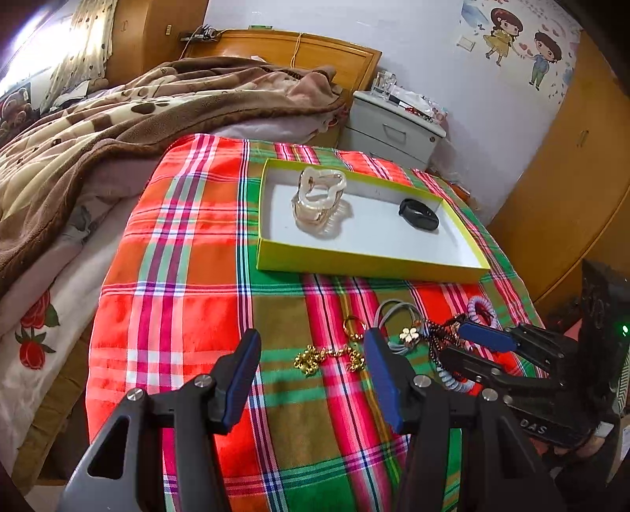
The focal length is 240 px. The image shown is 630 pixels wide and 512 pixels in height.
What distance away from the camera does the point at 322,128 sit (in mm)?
816

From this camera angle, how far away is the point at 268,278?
19.8 cm

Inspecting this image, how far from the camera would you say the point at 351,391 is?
155 millimetres

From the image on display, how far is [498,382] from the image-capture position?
0.353ft

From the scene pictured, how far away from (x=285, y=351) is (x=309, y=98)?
2.843 feet

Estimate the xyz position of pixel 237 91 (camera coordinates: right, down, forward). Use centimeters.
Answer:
(-19.4, -47.1, 48.9)

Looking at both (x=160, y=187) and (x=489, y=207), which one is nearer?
(x=160, y=187)

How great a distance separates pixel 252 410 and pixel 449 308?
218mm

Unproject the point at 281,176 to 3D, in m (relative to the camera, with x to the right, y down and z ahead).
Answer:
(-0.038, -0.119, 0.287)

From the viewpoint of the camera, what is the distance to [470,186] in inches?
46.05

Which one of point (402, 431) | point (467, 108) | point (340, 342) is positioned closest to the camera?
point (402, 431)

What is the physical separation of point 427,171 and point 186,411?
4.253 ft

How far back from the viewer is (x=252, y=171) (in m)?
0.299

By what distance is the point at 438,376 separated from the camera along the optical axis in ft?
0.573

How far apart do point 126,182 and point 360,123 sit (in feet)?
2.855

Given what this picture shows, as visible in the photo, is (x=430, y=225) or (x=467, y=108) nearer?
(x=430, y=225)

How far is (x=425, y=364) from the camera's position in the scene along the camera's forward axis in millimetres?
181

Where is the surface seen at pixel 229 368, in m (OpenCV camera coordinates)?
(-0.032, 0.038, 0.086)

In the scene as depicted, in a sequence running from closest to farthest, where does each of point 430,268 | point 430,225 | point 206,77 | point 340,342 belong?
point 340,342 → point 430,268 → point 430,225 → point 206,77

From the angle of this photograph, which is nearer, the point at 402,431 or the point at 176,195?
the point at 402,431

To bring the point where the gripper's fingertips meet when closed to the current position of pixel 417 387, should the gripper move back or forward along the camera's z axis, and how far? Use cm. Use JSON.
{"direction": "back", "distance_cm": 5.8}

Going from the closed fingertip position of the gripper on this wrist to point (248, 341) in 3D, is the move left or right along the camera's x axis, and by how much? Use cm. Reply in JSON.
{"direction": "left", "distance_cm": 2.9}

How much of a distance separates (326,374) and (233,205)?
19.1 cm

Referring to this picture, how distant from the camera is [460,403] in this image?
2.59 inches

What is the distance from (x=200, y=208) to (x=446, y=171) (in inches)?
50.37

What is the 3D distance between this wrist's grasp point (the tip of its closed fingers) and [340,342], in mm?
57

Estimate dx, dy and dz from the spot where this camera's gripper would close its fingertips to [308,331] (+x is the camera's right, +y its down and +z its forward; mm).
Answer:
(-2, 10, 46)
